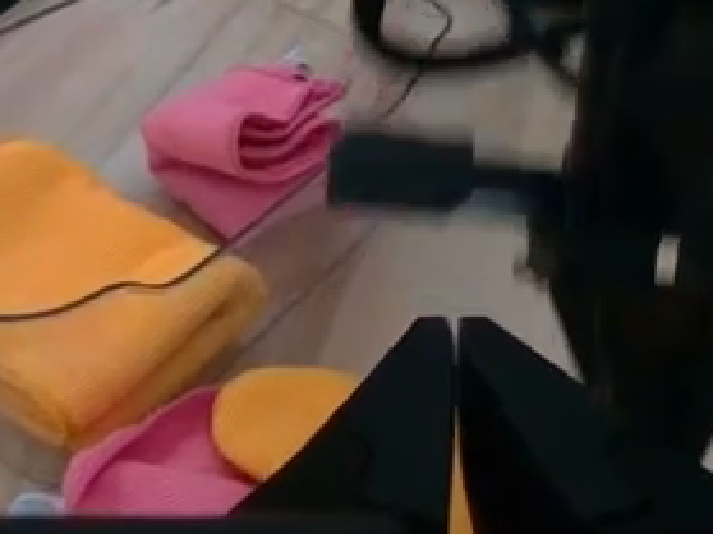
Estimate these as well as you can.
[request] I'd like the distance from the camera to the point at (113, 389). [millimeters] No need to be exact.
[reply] 300 mm
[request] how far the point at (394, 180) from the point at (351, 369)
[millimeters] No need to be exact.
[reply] 183 mm
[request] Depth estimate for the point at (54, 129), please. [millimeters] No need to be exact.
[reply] 442 mm
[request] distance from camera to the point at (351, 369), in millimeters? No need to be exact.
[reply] 347 mm
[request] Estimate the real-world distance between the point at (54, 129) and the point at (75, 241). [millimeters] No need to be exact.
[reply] 123 mm
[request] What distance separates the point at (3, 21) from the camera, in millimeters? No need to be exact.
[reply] 512 mm
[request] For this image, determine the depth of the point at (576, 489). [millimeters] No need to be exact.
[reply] 64 mm
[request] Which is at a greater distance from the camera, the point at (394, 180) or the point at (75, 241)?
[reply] the point at (75, 241)
